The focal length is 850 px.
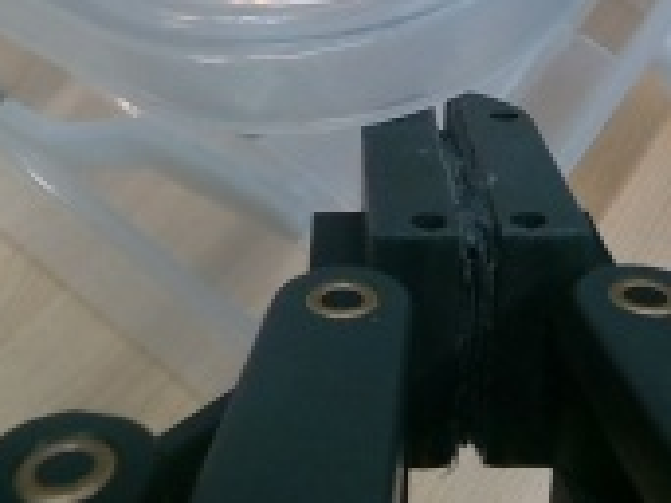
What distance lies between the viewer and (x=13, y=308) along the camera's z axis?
0.247 meters

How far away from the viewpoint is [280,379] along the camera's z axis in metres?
0.069

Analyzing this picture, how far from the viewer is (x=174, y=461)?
67 millimetres

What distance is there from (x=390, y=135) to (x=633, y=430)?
6.2 cm

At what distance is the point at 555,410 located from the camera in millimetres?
86

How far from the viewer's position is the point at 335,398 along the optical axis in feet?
0.217

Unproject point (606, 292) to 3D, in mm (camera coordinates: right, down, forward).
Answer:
(25, 4, 77)

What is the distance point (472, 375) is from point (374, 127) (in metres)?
0.045

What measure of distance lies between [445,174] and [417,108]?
0.112 feet

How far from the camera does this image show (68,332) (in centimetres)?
24.6

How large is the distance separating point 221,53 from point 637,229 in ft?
0.677

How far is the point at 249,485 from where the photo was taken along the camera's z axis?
2.30 inches

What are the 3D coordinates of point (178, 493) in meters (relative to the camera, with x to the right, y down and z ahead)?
(-0.012, 0.018, 0.067)

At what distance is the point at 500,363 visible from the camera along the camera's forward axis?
3.43 inches

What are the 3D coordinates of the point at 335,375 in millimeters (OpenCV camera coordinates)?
(0, 10, 69)

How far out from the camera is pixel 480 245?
90 millimetres
